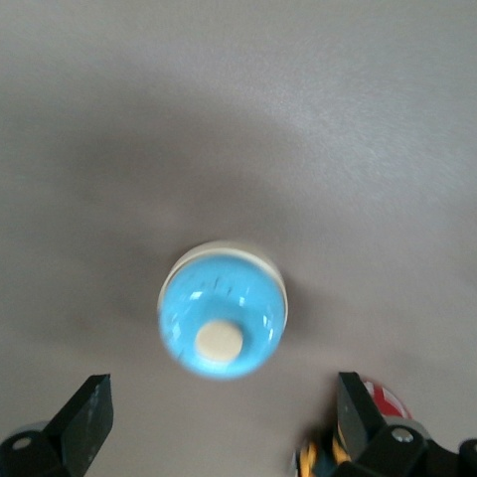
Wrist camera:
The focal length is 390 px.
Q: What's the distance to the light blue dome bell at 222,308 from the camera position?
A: Estimated at 16.0 centimetres.
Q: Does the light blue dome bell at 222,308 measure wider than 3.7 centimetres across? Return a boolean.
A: True
